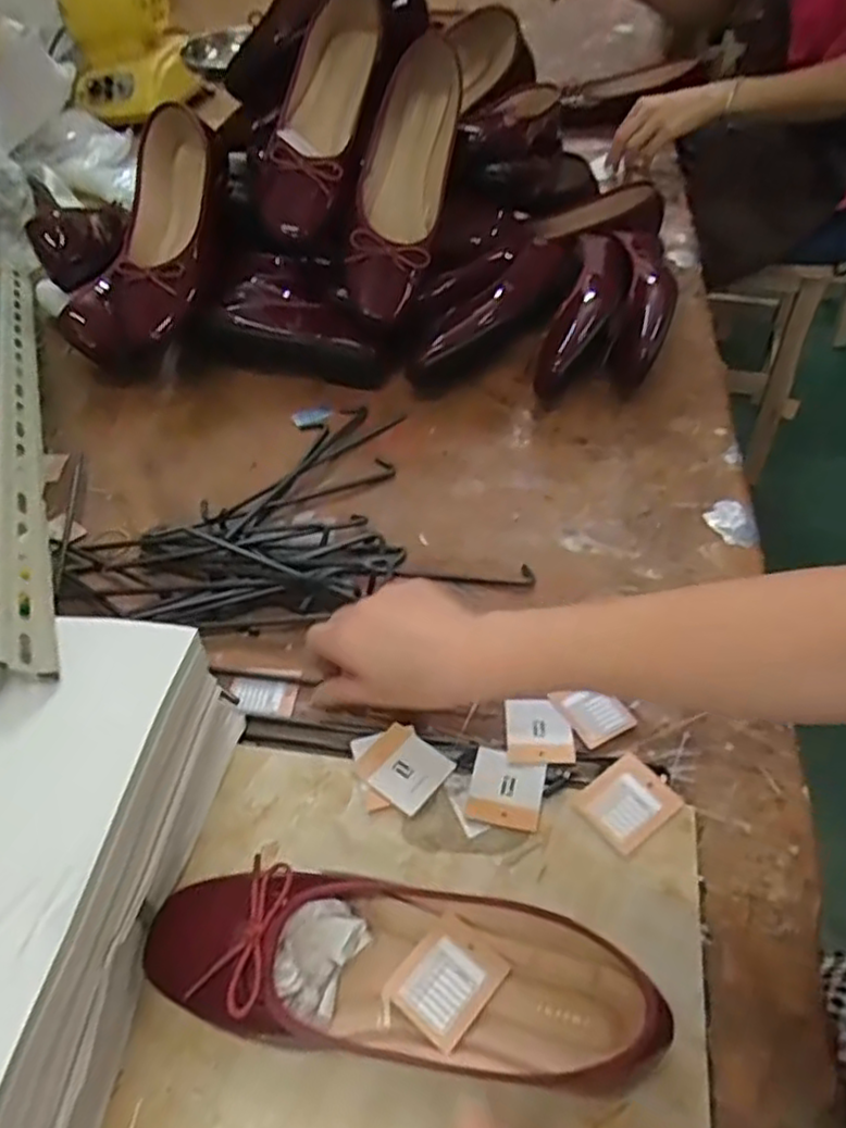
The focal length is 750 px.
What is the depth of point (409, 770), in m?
0.465
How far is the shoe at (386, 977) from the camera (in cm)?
37.5
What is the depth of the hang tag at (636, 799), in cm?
44.4
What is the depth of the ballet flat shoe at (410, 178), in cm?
68.0
